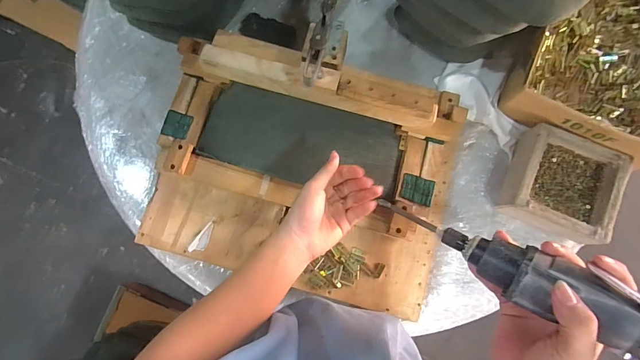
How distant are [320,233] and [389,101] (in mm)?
252

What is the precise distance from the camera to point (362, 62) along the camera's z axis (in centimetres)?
74.6

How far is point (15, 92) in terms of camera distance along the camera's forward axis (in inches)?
62.23

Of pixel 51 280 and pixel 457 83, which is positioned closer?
pixel 457 83

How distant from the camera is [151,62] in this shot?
2.405 ft

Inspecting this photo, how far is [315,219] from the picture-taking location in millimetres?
453

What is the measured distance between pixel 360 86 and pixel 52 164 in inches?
61.88

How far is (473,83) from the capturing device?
70.4cm

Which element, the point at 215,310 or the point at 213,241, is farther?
the point at 213,241

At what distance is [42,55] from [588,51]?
2.000 meters

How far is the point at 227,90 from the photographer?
667mm

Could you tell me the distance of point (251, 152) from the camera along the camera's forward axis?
637 mm

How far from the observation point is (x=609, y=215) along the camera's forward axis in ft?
2.004

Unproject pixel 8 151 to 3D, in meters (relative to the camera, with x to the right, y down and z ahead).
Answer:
(-1.350, -0.125, 1.532)

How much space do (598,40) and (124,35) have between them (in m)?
0.982

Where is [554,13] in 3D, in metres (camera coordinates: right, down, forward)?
(0.318, -0.226, 0.479)

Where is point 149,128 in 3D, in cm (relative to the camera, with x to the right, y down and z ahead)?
(-34.3, -10.4, 71.2)

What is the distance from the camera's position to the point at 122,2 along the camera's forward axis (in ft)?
2.032

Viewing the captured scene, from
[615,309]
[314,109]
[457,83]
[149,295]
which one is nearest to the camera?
[615,309]

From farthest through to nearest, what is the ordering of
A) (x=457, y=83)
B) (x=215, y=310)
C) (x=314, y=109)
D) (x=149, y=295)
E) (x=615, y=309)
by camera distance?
(x=149, y=295) → (x=457, y=83) → (x=314, y=109) → (x=215, y=310) → (x=615, y=309)

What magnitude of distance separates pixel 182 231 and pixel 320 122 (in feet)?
1.071

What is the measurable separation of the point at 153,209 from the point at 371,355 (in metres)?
0.510
